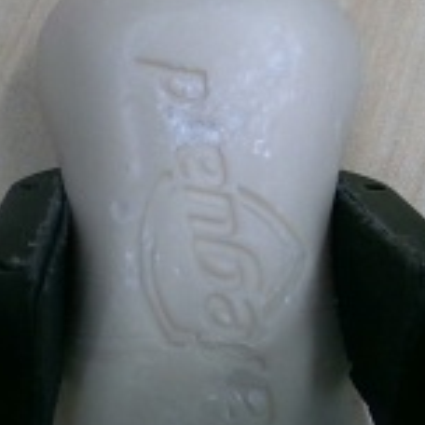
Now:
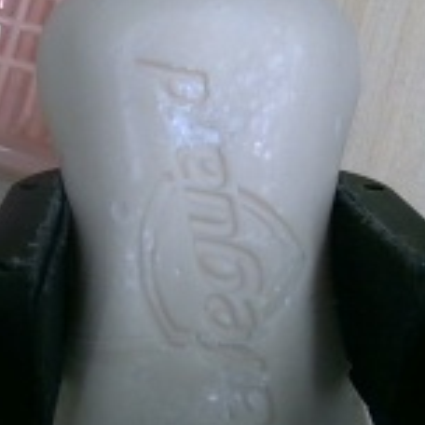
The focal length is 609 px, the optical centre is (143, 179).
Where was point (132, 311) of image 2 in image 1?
moved
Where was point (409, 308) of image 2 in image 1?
on the gripper
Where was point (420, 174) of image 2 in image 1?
out of view
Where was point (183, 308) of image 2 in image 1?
moved
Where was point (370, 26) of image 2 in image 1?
out of view
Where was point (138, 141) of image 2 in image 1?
moved
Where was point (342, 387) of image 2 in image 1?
on the gripper
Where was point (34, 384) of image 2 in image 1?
on the gripper
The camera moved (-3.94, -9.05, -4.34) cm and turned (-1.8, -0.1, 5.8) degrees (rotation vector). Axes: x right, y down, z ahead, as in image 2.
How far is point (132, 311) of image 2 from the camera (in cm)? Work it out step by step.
Same point in image 1: it moved, so can't triangulate
Depth by eye: about 7.2 cm
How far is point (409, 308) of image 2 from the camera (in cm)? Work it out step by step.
Same point in image 1: it moves with the camera, so can't triangulate
Depth by eye: about 6.8 cm
